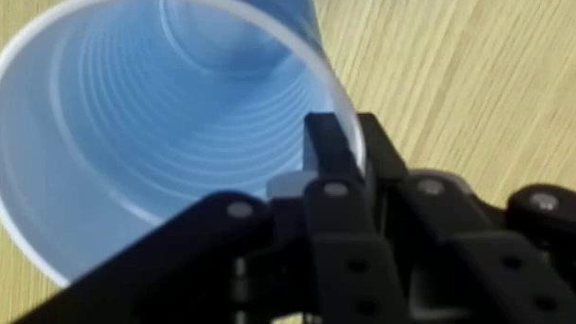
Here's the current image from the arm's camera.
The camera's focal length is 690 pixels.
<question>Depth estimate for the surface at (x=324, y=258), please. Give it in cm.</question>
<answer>Approximately 9.9 centimeters</answer>
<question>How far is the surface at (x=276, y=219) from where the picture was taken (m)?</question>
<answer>Approximately 0.124 meters</answer>
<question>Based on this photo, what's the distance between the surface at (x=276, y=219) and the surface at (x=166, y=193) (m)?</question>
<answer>Approximately 0.090 meters</answer>
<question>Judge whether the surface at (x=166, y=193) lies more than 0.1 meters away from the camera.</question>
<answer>Yes</answer>
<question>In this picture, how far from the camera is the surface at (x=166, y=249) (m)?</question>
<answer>Approximately 0.109 meters</answer>
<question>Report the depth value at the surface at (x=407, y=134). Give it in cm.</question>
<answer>Approximately 35.8 centimeters</answer>
